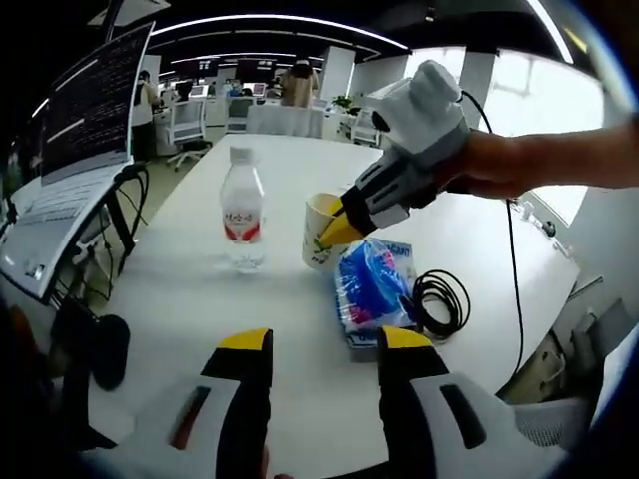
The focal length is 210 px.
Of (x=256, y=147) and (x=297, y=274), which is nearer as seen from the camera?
(x=297, y=274)

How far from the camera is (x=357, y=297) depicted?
0.259m

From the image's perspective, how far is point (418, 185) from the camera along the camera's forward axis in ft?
0.519

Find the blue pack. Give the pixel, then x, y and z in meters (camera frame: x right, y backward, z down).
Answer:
[374, 289], at (0.062, -0.256, 0.066)

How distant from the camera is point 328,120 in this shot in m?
3.012

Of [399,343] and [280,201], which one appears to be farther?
[280,201]

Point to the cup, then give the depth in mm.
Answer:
[319,231], 228 mm

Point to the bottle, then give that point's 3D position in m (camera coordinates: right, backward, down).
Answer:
(242, 210), at (-0.091, -0.216, -0.030)

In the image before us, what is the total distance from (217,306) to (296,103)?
2.705 m

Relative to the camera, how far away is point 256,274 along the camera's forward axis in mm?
286

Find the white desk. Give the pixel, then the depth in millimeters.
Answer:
(290, 329), 230 millimeters

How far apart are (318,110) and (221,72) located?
2772 millimetres

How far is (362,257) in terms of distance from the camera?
299 millimetres

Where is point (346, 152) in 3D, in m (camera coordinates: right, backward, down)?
(0.096, -0.909, -0.392)

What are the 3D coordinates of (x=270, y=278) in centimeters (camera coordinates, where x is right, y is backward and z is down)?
(-7.8, -28.6, 5.8)

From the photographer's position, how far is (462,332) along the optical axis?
0.255 metres

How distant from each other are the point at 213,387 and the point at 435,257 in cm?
43.5

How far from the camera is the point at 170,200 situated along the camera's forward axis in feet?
1.272

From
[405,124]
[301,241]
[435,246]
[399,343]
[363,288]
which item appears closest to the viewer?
[399,343]

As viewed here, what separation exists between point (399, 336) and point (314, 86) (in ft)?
9.743

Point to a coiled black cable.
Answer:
(441, 302)

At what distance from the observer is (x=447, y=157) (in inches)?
5.58
